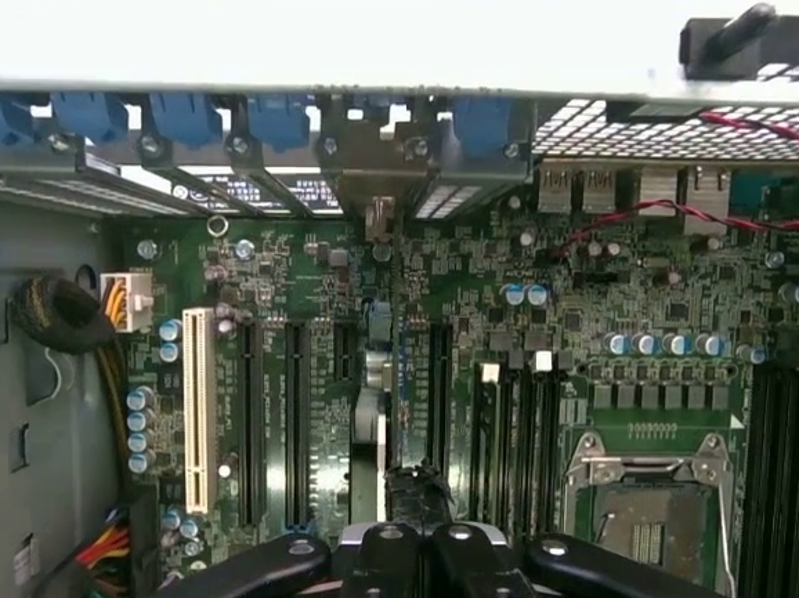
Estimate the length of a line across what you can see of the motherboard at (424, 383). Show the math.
Physical size ≈ 27.4 cm
Opposite edges: (130, 372), (753, 397)
Apparent size = √((753 − 130)² + (397 − 372)²) = 624 px
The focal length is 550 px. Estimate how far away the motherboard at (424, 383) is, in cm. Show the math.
Distance = focal length × physical size ÷ apparent size = 550 × 27.4 ÷ 624 = 24.2 cm
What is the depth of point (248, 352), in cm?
22.9
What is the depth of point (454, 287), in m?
0.234
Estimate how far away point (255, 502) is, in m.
0.238
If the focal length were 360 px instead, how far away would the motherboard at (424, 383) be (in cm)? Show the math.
Distance = focal length × physical size ÷ apparent size = 360 × 27.4 ÷ 624 = 15.8 cm
